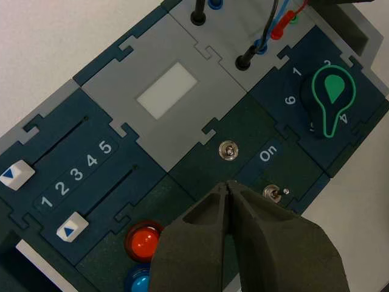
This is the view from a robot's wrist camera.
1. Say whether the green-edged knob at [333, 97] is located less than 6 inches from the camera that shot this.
no
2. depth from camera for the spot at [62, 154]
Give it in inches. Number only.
8.3
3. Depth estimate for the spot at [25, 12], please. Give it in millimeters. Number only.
307
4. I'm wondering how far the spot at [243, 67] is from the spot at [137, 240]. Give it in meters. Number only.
0.168
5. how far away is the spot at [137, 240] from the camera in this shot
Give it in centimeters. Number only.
20.1
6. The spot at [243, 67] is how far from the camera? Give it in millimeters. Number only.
232
